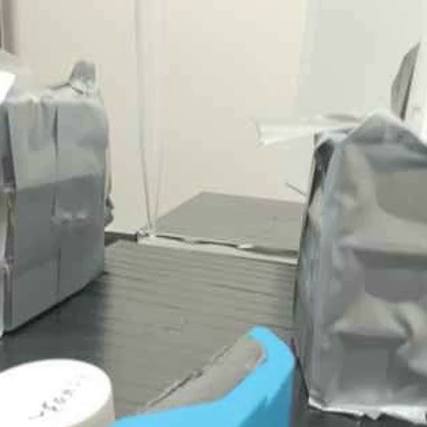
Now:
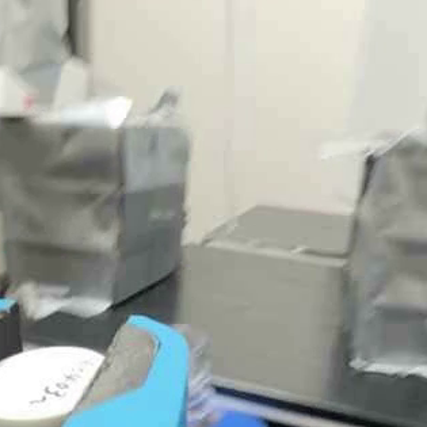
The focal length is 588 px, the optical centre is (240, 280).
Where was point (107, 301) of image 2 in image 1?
[0, 327]
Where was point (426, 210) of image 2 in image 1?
[396, 212]
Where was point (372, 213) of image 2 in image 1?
[327, 217]
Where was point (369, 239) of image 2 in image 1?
[324, 250]
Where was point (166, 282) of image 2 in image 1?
[81, 296]
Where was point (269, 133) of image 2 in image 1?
[213, 115]
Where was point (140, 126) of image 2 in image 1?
[32, 104]
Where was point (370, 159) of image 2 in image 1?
[323, 147]
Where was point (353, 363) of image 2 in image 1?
[311, 401]
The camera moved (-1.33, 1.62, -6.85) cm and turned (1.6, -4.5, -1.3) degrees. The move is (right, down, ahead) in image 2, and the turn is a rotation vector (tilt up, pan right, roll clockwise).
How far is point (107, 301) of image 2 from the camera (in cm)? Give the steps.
In image 1: (0, 327)
Lens distortion: small
Without the rotation = (0, 327) rotated by (-1.6, 4.5, 1.3) degrees = (51, 337)
Disparity in x = 51 - 107 = -56 px
Pixels from centre = 51 - 240 = -189 px
Depth = (focal length × move right - pixels from centre × move ahead) / disparity = (588 × (-1.33) - (-189) × (-6.85)) / (-56) = (-782.04 - 1294.65) / (-56) = -2076.69 / (-56) = 37.1 cm
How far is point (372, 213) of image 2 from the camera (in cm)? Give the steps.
In image 1: (327, 217)
Lens distortion: small
Without the rotation = (327, 217) rotated by (-1.6, 4.5, 1.3) degrees = (376, 235)
Disparity in y = 235 - 213 = 22 px
Pixels from centre = 235 - 280 = -45 px
Depth = (focal length × move down - pixels from centre × move ahead) / disparity = (588 × 1.62 - (-45) × (-6.85)) / 22 = (952.56 - 308.25) / 22 = 644.31 / 22 = 29.3 cm
